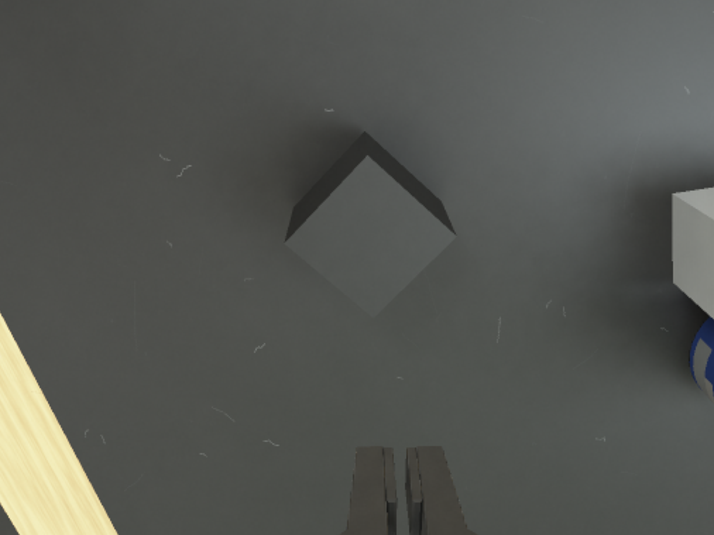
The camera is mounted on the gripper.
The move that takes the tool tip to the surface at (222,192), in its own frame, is 6.2 centimetres to the left, 2.7 centimetres up and 13.3 centimetres forward.
